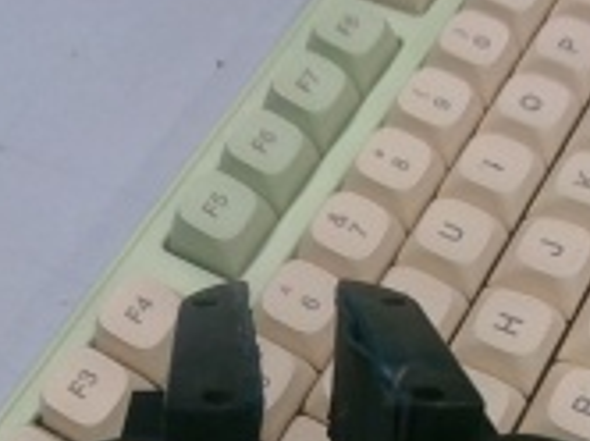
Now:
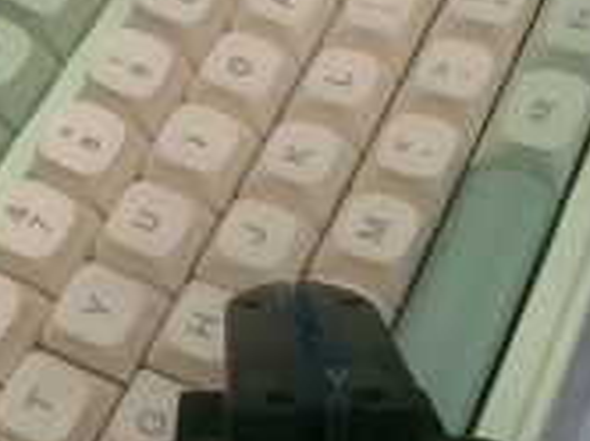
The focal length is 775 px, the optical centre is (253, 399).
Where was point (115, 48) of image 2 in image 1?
[420, 83]
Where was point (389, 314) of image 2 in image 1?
out of view
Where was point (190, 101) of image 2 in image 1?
[481, 131]
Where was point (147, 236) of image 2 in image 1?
[452, 245]
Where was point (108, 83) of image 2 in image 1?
[414, 113]
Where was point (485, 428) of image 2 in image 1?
out of view
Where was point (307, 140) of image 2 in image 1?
out of view
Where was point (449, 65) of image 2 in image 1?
out of view
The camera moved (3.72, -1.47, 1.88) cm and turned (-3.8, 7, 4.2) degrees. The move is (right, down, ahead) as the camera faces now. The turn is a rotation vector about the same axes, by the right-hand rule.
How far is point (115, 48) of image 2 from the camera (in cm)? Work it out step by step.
Match in image 1: (420, 83)
Lens distortion: small
Corrected for the turn = (420, 83) rotated by (3.8, -7, -4.2) degrees = (301, 19)
Parallax in x = 301 − 115 = 186 px
Pixels from centre = 301 − 253 = 48 px
Depth = (focal length × move right − pixels from centre × move ahead) / parallax = (775 × 3.72 − 48 × 1.88) / 186 = (2883 − 90.24) / 186 = 2792.76 / 186 = 15.0 cm
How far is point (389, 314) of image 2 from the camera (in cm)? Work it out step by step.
Match in image 1: out of view, so can't triangulate
Depth ≈ 13.3 cm
